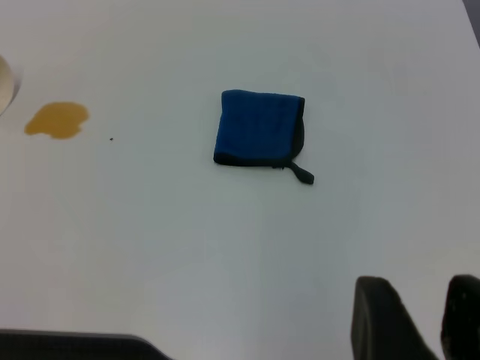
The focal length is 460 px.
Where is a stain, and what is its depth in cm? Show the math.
Position in the image: (58, 120)
Edges: (31, 120), (86, 120)
Span in pixels = 86 - 31 = 55 px
True span ≈ 7.1 cm
Distance from the camera = focal length · true span / span in pixels = 460 · 7.1 / 55 = 59.4 cm
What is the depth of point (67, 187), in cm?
54.7
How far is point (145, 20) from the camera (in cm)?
70.3
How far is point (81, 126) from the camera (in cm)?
59.6
